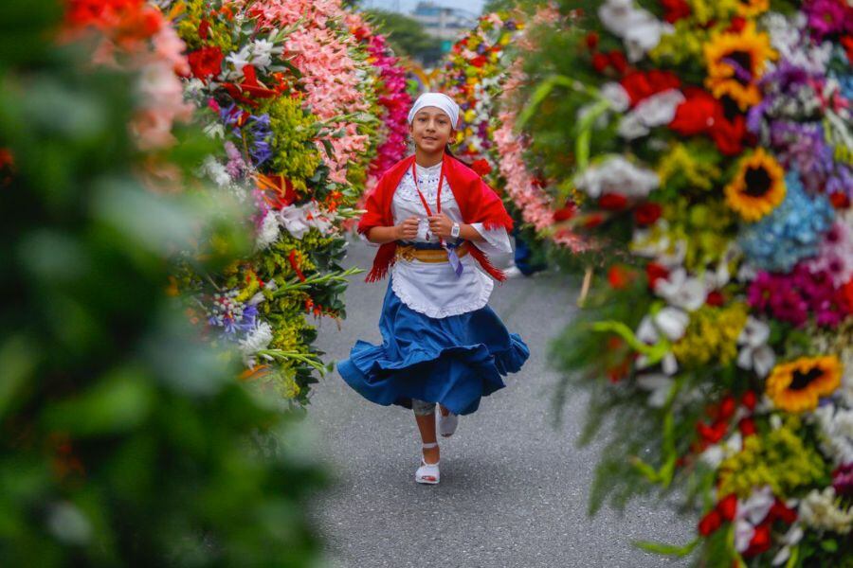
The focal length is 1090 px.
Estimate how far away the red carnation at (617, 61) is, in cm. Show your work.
Opposite edges: (614, 50), (623, 74)
Actual size ~ 5.2 cm
Size in the image = sqrt((623 - 614)**2 + (74 - 50)**2) = 26 px
Depth = focal length * actual size / size in the image = 1090 * 5.2 / 26 = 218.0 cm
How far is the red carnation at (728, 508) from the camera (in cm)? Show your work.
Opposite edges: (730, 494), (730, 520)
Actual size ~ 5.4 cm
Size in the image = 520 - 494 = 26 px
Depth = focal length * actual size / size in the image = 1090 * 5.4 / 26 = 226.4 cm
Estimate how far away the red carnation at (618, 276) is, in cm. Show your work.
Opposite edges: (618, 264), (618, 289)
Actual size ~ 4.9 cm
Size in the image = 289 - 264 = 25 px
Depth = focal length * actual size / size in the image = 1090 * 4.9 / 25 = 213.6 cm
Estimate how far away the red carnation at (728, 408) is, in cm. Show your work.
Opposite edges: (727, 395), (727, 419)
Actual size ~ 4.9 cm
Size in the image = 419 - 395 = 24 px
Depth = focal length * actual size / size in the image = 1090 * 4.9 / 24 = 222.5 cm
